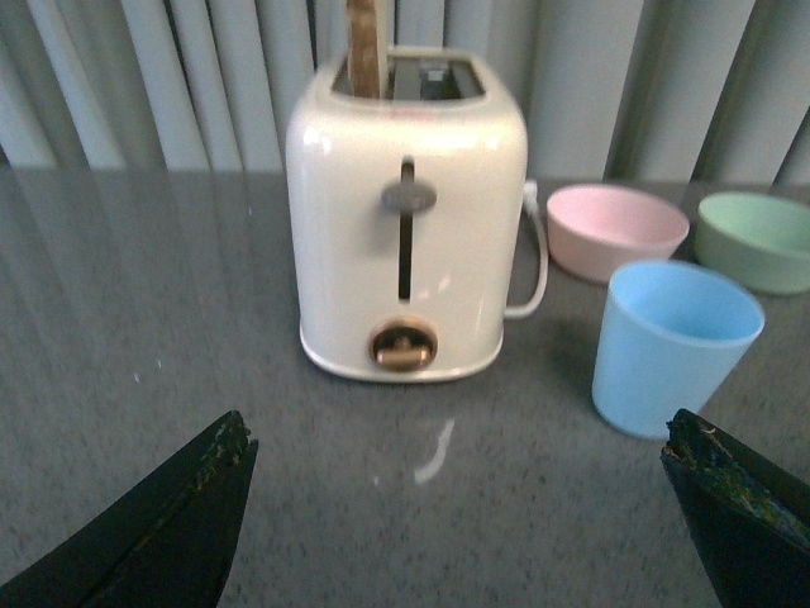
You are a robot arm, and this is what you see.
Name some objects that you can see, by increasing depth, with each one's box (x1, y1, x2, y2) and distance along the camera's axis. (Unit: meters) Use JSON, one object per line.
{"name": "white toaster", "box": [286, 47, 526, 383], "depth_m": 0.210}
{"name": "blue plastic cup", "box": [592, 261, 764, 440], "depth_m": 0.260}
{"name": "brown wooden stick", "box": [347, 0, 385, 99], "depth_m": 0.281}
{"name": "pink bowl", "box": [548, 185, 690, 284], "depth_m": 0.394}

